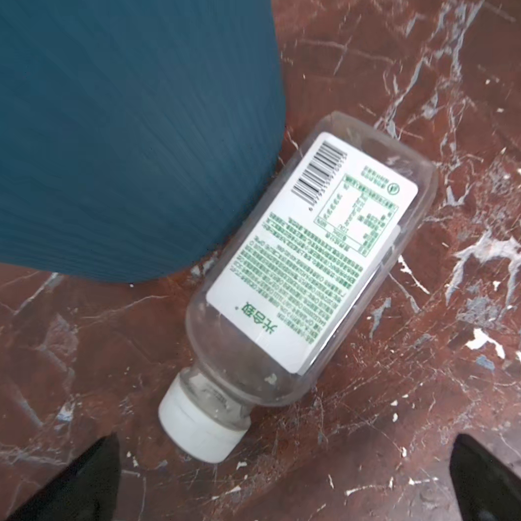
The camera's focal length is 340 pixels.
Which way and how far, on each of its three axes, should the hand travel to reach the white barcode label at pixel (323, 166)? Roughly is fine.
2 cm to the right; 6 cm up; 10 cm forward.

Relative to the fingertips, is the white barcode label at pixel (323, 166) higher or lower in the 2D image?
Higher.

